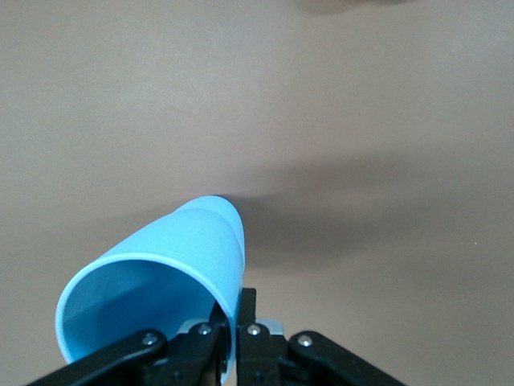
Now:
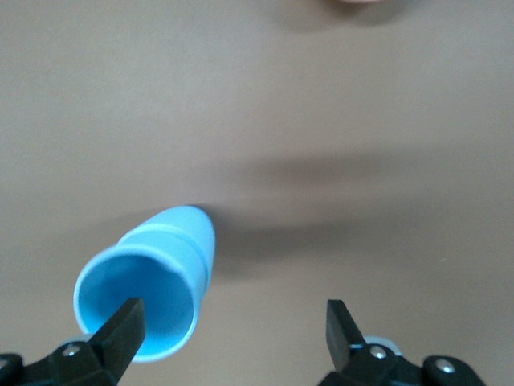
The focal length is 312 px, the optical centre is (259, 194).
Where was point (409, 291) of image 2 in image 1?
[441, 277]
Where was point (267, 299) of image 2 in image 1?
[295, 289]
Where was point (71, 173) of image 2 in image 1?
[97, 166]
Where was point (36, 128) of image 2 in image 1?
[62, 122]
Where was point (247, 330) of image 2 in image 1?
[275, 321]
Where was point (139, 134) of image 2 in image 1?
[163, 125]
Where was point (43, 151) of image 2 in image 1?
[70, 145]
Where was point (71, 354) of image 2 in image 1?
on the gripper
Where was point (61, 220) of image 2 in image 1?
[88, 214]
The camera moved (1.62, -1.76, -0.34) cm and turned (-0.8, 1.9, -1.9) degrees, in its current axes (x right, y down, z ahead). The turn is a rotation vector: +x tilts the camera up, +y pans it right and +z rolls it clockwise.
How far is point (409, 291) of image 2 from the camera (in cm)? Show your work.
Same point in image 1: (441, 277)
Lens distortion: small
With the camera's turn undone = (441, 277) rotated by (0.8, -1.9, 1.9) degrees = (424, 277)
Disparity in x = 424 - 409 = 15 px
Pixels from centre = 424 - 259 = 165 px
Depth = (focal length * move right - pixels from centre * move ahead) / disparity = (312 * 1.62 - 165 * (-0.34)) / 15 = (505.44 - (-56.1)) / 15 = 561.54 / 15 = 37.4 cm
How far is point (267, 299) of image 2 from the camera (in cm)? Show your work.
Same point in image 1: (295, 289)
Lens distortion: small
With the camera's turn undone = (295, 289) rotated by (0.8, -1.9, 1.9) degrees = (281, 285)
Disparity in x = 281 - 267 = 14 px
Pixels from centre = 281 - 259 = 22 px
Depth = (focal length * move right - pixels from centre * move ahead) / disparity = (312 * 1.62 - 22 * (-0.34)) / 14 = (505.44 - (-7.48)) / 14 = 512.92 / 14 = 36.6 cm
